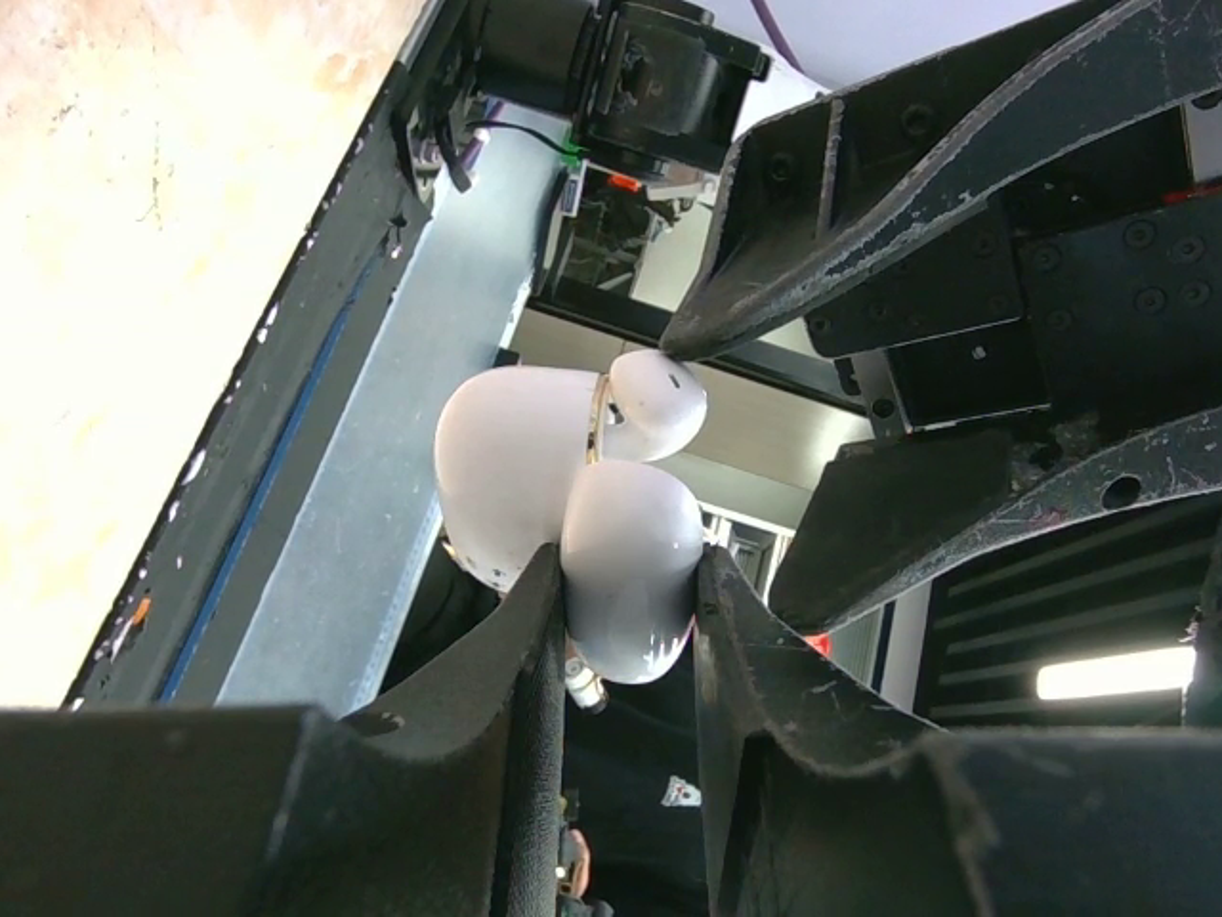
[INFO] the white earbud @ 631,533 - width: 20 mm
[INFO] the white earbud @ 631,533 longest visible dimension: 36 mm
